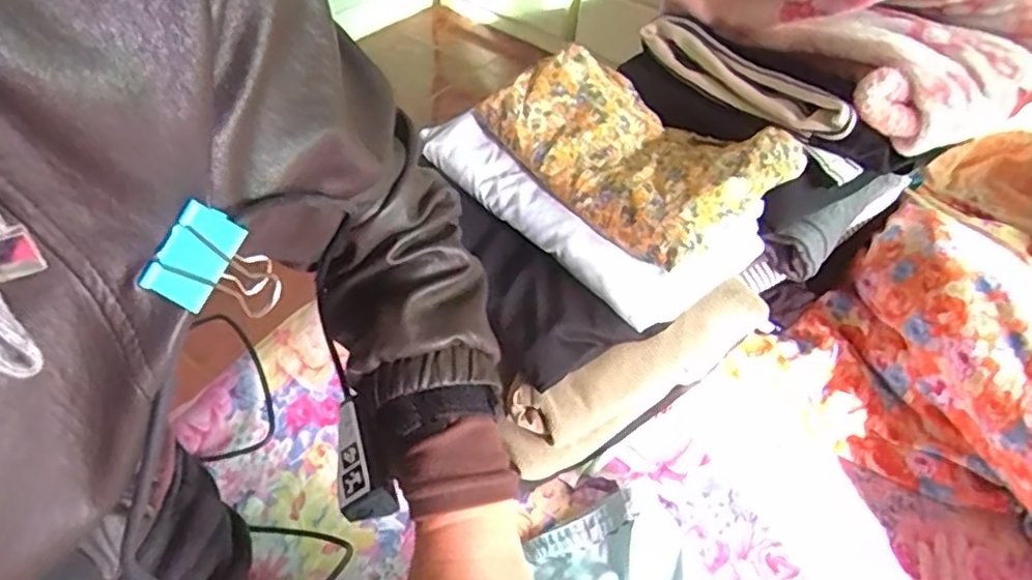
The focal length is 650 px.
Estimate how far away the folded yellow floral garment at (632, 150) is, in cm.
53.7
